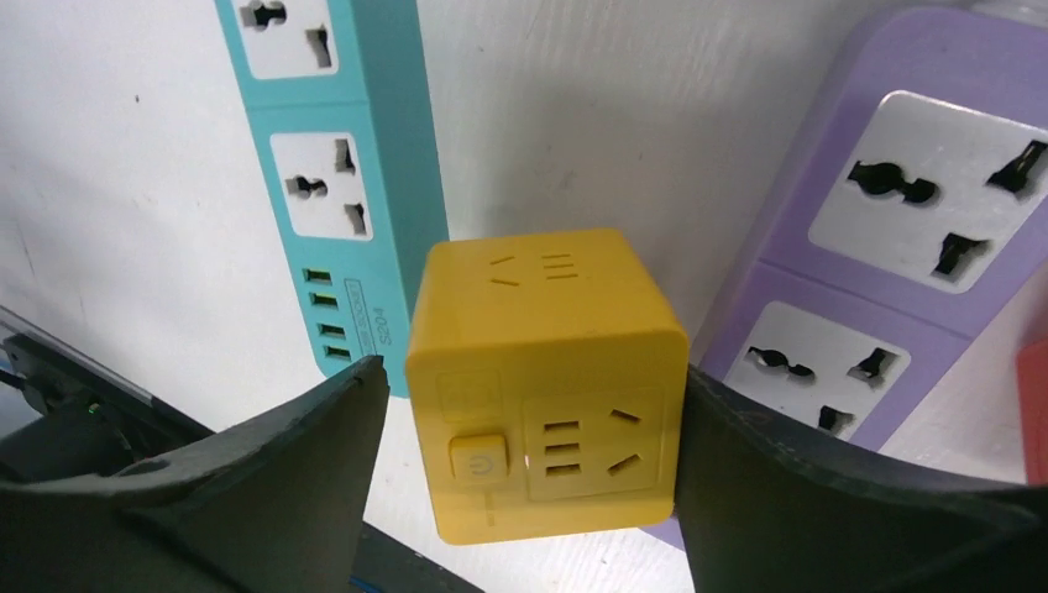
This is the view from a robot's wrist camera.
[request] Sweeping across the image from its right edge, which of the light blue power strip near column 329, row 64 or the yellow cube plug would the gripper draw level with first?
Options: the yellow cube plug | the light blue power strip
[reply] the yellow cube plug
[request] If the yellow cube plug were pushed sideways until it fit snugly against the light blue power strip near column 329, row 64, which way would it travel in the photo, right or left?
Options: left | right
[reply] left
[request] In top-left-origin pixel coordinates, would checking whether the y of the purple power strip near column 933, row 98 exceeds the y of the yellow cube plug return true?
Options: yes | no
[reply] no
